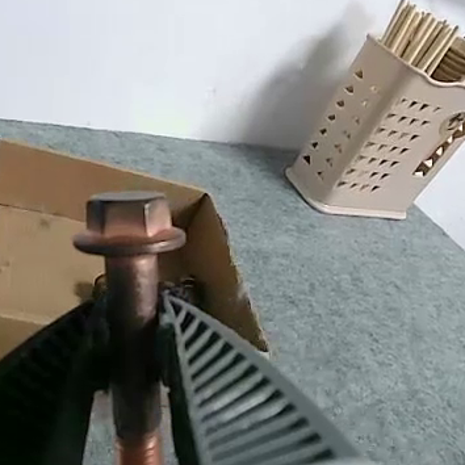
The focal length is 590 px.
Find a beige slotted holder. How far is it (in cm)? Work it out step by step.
Position in the image: (392, 126)
Opposite edges: (344, 214), (428, 76)
Apparent size = sqrt((428 - 344)^2 + (214 - 76)^2) = 162 px
Actual size: about 15.3 cm
Depth = focal length * actual size / apparent size = 590 * 15.3 / 162 = 55.7 cm
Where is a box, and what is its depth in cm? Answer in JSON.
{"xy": [29, 276], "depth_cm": 36.1}
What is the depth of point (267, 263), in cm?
47.9
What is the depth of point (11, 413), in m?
0.094
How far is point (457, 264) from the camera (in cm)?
61.5
